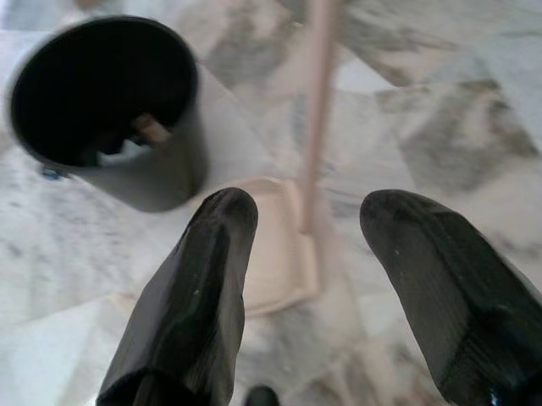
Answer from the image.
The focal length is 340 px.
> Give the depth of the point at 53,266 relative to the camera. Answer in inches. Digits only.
28.1
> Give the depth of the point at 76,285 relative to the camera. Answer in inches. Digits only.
27.6
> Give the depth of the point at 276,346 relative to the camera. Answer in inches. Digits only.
25.9
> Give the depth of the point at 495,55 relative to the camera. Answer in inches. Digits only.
35.2
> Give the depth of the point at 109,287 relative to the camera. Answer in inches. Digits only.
27.5
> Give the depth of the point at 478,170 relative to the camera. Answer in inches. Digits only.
32.0
